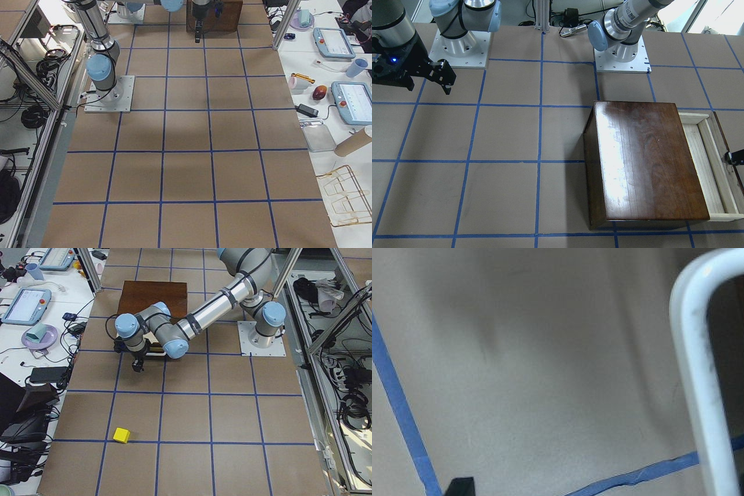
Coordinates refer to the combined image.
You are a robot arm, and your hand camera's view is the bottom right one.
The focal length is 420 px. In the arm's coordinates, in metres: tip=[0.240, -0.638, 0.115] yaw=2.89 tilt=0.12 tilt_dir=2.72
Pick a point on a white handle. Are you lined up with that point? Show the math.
White handle: at (705, 385)
Spot straight below the gripper: (568, 396)
Offset right in the picture ≈ 0.023 m
Offset up in the picture ≈ 0.047 m
Picture right, in the arm's axes = (cos(yaw), sin(yaw)) = (cos(2.89), sin(2.89)) = (-0.969, 0.249)
Picture up, in the arm's axes = (-sin(yaw), cos(yaw)) = (-0.249, -0.969)
Move = offset right × picture right + offset up × picture up = 0.023 × (-0.969, 0.249) + 0.047 × (-0.249, -0.969) = (-0.034, -0.040) m
New position = tip + move = (0.240, -0.638) + (-0.034, -0.040) = (0.206, -0.678) m
Length of the move = √((-0.034)² + (-0.040)²) = 0.052 m
Lined up (within 0.02 m)? 0.052 ≥ 0.02, so no
